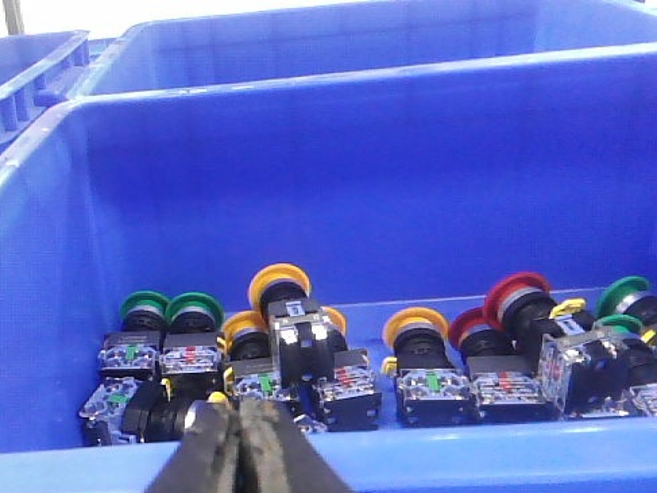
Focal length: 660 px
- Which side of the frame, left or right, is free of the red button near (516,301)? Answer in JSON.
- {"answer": "left"}
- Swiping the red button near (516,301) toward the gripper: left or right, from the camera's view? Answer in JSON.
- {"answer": "left"}
